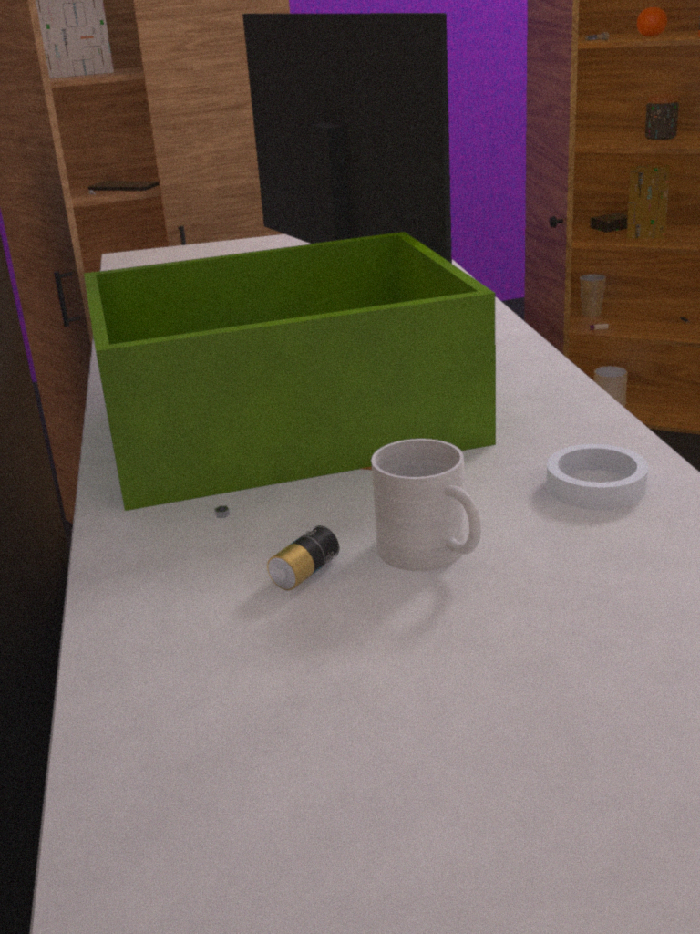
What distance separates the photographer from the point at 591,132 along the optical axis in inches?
108.63

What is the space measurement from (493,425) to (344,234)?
502mm

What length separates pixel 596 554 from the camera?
905mm

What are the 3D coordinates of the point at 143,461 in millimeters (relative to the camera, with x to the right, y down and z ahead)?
(-204, -6, 1020)

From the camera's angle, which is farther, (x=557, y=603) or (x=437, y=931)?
(x=557, y=603)

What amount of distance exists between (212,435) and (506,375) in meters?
0.442

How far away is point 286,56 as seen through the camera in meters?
1.510

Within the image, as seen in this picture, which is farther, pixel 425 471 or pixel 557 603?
pixel 425 471

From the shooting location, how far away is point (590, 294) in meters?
2.852

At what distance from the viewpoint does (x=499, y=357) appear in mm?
1364

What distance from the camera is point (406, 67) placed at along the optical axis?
1.259m

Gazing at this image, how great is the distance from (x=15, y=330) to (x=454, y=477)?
136.7cm

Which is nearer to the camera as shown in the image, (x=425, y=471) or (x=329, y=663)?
(x=329, y=663)

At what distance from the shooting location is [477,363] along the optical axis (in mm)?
1073

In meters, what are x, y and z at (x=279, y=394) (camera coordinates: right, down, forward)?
(-0.071, -0.072, 1.029)

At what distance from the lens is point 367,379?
1.048 metres

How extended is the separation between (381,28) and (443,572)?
0.747 metres

